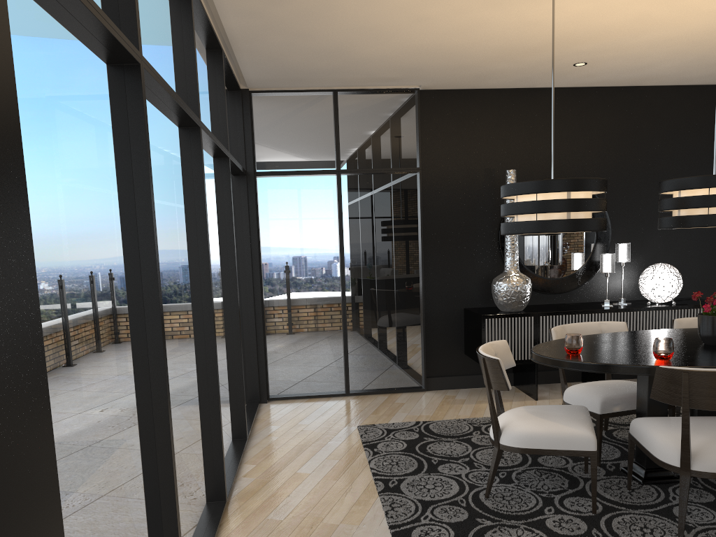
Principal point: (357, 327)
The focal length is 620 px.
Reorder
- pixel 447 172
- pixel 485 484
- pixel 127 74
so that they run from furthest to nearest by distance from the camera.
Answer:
pixel 447 172
pixel 485 484
pixel 127 74

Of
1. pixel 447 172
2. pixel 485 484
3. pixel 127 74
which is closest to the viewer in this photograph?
pixel 127 74

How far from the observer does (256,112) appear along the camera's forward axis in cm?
537

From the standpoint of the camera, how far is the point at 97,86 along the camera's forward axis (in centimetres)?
176

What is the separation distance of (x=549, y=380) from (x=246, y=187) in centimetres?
334

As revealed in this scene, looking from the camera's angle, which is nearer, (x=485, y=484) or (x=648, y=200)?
(x=485, y=484)

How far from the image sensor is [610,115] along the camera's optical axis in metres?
5.66

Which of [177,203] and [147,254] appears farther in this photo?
[177,203]

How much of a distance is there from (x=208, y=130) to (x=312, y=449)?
218 cm

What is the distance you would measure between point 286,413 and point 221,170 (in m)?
2.10

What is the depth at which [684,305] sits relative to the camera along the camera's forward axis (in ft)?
17.5

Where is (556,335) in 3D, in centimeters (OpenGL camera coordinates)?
(130, -5, -403)

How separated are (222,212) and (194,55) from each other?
123 centimetres

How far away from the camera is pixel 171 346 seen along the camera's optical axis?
251cm

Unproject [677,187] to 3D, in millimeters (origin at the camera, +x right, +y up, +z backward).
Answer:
(1678, 738, -3238)

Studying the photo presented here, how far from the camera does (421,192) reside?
18.2 feet

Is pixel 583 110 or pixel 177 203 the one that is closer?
pixel 177 203

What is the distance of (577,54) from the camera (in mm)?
4615

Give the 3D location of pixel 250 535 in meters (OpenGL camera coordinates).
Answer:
(-0.53, -1.02, -3.03)

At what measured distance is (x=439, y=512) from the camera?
3.17 m

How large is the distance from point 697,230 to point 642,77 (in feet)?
5.09

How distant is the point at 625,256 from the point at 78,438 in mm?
5176

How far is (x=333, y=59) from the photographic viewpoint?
4488 mm
